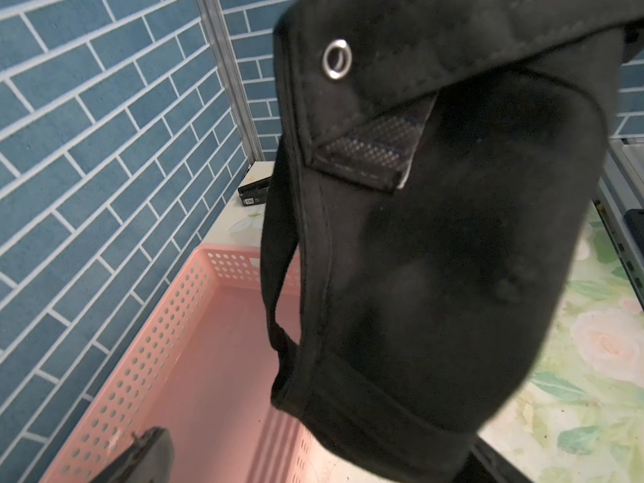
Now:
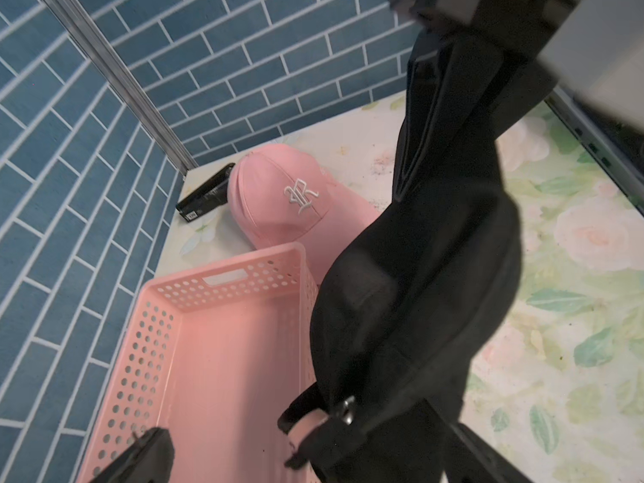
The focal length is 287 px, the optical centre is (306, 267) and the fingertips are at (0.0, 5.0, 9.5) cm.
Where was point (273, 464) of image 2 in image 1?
[265, 434]
